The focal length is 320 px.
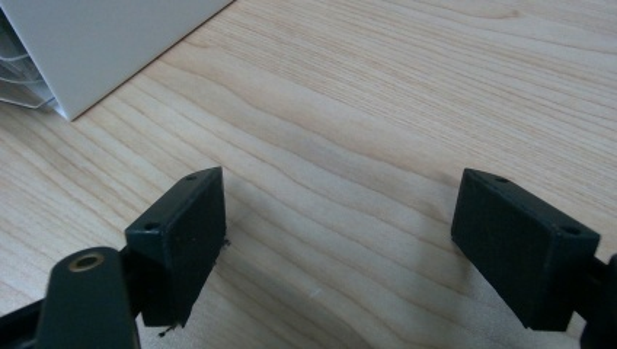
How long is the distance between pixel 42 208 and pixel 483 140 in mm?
213

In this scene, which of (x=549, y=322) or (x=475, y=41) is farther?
(x=475, y=41)

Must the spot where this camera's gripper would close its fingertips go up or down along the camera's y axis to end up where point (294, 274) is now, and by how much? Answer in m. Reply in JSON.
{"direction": "down", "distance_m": 0.035}

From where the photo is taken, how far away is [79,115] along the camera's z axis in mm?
168

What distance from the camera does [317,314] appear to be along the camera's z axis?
0.123 meters

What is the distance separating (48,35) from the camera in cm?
14.1

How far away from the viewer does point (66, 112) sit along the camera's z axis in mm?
162

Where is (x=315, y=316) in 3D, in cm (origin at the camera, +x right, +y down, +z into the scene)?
(0.3, 5.5, 12.3)

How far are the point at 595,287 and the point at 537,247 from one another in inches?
0.48

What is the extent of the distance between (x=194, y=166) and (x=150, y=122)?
0.038 m

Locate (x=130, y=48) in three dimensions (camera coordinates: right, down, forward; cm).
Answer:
(-9.6, -6.8, 17.0)

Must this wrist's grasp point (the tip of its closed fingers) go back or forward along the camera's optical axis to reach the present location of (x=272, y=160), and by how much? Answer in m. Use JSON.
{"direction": "forward", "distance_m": 0.041}

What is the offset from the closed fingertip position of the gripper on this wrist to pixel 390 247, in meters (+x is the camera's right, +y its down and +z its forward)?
(0.026, 0.025, 0.021)

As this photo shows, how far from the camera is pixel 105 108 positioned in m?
0.170

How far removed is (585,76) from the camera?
0.567 feet

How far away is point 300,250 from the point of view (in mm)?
134

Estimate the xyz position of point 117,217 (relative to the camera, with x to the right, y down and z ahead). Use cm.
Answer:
(-8.7, 2.0, 14.3)

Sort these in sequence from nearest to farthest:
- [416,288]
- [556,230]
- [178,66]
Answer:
1. [556,230]
2. [416,288]
3. [178,66]

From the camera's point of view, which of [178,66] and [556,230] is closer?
[556,230]

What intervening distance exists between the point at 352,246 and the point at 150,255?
0.280 ft

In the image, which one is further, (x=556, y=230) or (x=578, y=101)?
(x=578, y=101)

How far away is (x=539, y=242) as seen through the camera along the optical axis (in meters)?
0.072

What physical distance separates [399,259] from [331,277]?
29 mm

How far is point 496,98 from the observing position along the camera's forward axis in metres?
0.168

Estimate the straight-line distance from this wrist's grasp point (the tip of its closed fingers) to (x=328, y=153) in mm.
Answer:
45

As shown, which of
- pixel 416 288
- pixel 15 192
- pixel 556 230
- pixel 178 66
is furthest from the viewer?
pixel 178 66

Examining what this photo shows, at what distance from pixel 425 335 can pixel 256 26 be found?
187mm
